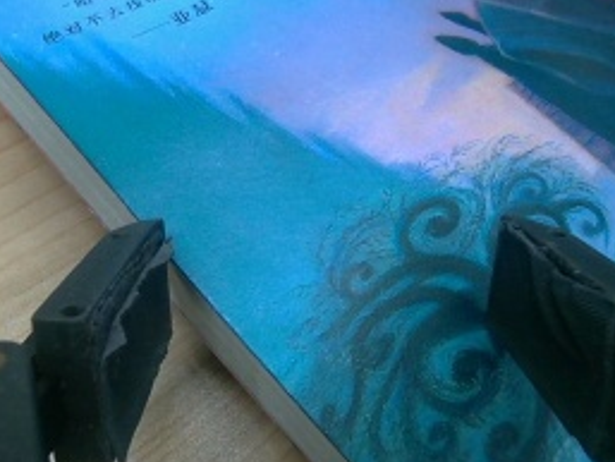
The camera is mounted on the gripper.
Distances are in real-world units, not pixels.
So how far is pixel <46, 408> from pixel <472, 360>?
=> 6.8 cm
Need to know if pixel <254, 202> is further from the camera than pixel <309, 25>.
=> no
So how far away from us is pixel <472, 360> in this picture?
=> 9.2 cm
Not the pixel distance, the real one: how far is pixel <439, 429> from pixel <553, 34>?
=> 12.2 cm
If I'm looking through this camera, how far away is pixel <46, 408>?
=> 6.3 cm
